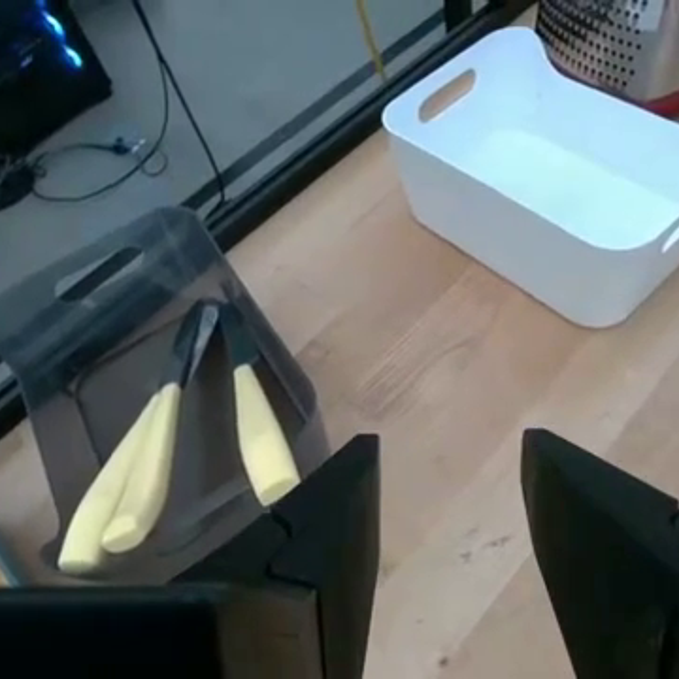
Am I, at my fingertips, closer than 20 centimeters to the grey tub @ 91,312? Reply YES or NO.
NO
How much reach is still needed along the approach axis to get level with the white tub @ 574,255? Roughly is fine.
22 centimeters
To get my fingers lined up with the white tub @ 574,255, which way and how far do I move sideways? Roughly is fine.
right by 9 centimeters
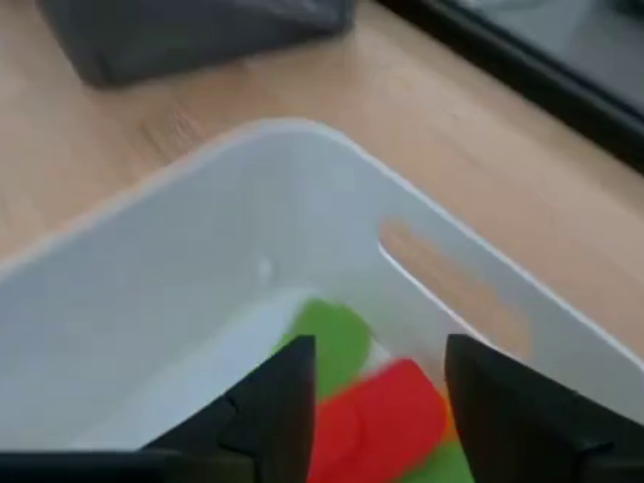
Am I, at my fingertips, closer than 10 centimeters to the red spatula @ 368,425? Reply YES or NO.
YES
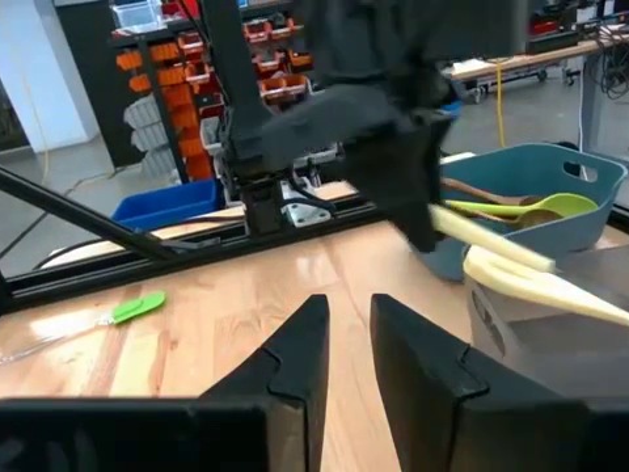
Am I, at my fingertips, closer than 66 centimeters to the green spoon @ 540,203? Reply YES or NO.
YES
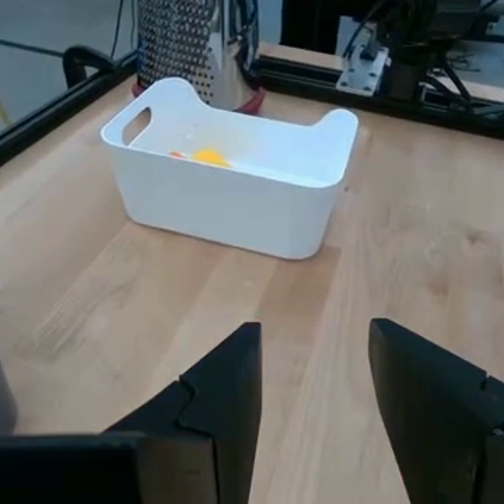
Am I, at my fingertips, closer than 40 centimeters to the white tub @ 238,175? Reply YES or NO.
YES
